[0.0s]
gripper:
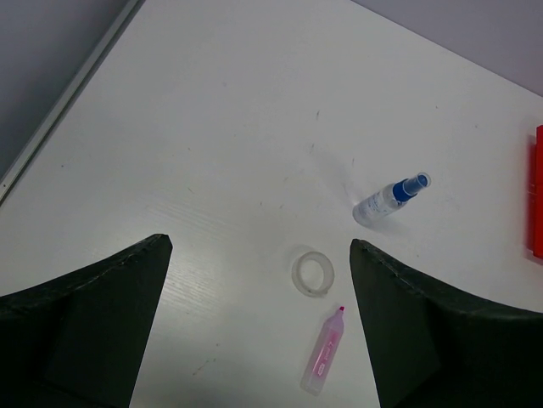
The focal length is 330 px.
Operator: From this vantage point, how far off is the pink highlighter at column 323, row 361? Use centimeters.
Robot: 38.6cm from the camera.
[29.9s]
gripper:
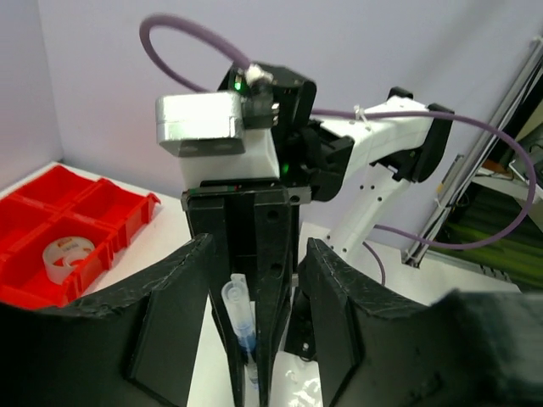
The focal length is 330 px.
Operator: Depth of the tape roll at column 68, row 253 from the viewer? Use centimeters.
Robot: About 63.6cm.
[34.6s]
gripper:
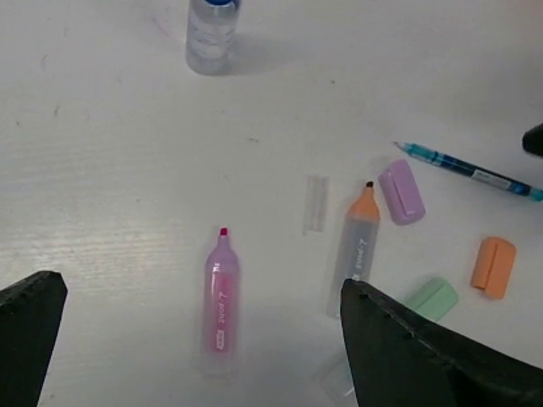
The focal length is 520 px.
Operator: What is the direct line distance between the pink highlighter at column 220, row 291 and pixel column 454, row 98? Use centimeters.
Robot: Somewhere around 23.6cm.
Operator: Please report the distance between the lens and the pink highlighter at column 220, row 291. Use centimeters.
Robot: That's 34.9cm.
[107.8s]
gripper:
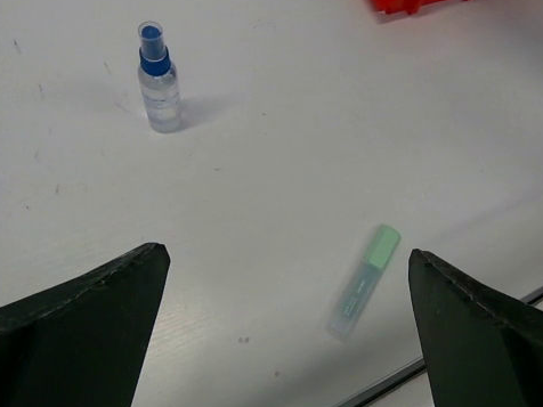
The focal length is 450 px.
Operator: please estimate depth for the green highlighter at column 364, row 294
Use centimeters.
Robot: 41.4cm from the camera.
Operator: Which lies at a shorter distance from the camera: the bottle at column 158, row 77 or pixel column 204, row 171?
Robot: the bottle at column 158, row 77
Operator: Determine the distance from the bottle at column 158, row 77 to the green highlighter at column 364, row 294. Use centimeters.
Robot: Close to 26.1cm.
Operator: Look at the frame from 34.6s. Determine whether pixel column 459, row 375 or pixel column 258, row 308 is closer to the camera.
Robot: I'd say pixel column 459, row 375.
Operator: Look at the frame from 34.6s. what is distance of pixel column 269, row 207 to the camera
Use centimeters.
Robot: Around 37.5cm.
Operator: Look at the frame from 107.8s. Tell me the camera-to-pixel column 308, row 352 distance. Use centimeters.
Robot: 39.1cm.
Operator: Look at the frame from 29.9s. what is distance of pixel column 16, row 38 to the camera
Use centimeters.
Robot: Maybe 69.9cm.
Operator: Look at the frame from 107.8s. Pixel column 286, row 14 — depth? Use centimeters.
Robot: The depth is 50.9cm.
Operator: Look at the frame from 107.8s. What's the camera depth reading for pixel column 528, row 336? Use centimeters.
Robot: Roughly 7.1cm from the viewpoint.
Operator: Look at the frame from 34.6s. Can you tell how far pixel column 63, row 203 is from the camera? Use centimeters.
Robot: I'd estimate 34.7cm.
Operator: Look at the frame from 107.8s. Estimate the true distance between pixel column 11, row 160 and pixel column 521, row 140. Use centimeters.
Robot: I'd say 52.6cm.
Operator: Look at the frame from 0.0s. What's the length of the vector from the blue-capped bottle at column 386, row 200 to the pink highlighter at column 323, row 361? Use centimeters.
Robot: roughly 20.1cm
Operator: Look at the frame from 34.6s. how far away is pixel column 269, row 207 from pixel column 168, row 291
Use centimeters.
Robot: Close to 9.4cm.
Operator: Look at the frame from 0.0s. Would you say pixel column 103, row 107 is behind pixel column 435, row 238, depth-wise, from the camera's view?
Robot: Nope.
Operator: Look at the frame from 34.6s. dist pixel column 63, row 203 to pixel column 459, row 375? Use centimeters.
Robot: I'd say 31.9cm.
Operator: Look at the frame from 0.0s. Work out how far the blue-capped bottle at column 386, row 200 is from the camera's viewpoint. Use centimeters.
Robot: I'd estimate 38.5cm.
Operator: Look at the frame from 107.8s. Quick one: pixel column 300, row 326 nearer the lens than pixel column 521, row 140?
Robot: Yep.
